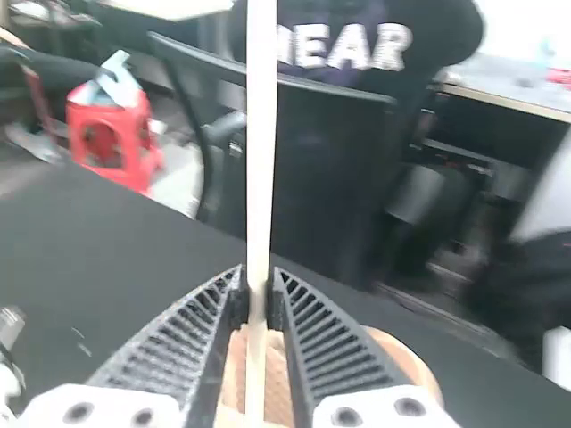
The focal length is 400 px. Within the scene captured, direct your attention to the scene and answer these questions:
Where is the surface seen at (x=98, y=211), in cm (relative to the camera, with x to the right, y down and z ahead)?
(-28.7, 0.6, 64.2)

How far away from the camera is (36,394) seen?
1.352 feet

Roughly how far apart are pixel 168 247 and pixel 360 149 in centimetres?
33.7

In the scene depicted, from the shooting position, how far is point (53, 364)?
1.439ft

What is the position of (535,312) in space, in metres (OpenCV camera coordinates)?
(0.654, 0.268, 1.041)

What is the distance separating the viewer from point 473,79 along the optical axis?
1.43 metres

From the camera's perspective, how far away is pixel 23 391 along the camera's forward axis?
41.3cm

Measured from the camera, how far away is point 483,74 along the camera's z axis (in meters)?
1.47

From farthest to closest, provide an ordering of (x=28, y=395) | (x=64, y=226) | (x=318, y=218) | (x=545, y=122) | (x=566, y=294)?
(x=545, y=122)
(x=566, y=294)
(x=318, y=218)
(x=64, y=226)
(x=28, y=395)

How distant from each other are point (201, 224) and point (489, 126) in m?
1.16

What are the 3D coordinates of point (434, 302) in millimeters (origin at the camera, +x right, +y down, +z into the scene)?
(493, 303, 1302)

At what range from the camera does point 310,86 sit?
25.15 inches

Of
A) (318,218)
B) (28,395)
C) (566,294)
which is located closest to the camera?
(28,395)

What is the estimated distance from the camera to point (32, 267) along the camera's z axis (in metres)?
0.55

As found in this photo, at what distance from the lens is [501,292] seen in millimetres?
1174

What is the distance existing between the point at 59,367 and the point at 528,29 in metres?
1.89

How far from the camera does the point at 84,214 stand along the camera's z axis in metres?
0.64

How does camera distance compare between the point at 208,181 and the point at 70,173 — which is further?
the point at 208,181

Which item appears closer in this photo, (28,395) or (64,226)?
(28,395)

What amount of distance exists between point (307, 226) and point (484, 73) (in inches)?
43.41

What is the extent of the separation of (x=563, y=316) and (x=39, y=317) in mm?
1117

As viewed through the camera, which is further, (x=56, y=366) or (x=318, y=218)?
(x=318, y=218)

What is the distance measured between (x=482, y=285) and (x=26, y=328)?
122.8cm
